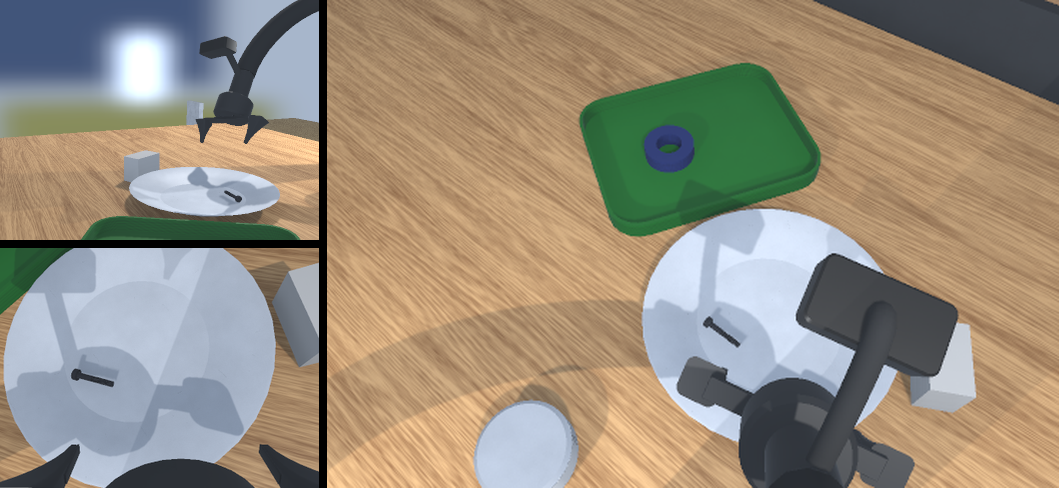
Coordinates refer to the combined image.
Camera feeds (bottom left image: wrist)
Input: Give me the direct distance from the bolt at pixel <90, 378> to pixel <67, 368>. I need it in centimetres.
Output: 3.3 centimetres.
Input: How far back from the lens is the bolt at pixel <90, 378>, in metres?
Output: 0.258 metres.
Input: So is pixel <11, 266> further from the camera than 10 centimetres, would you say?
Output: Yes.
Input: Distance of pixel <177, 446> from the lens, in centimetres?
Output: 23.0 centimetres.
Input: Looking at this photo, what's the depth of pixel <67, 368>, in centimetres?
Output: 27.3 centimetres.
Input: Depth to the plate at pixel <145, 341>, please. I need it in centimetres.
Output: 27.0 centimetres.
